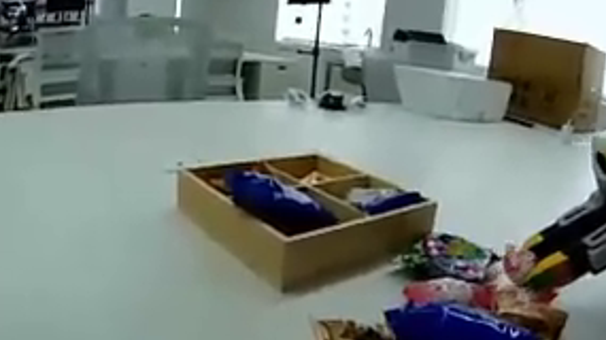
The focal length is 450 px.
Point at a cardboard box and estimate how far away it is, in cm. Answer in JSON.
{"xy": [290, 262], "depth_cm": 34.8}
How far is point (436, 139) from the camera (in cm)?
104.9
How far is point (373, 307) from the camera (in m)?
0.346
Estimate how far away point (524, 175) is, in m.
0.819
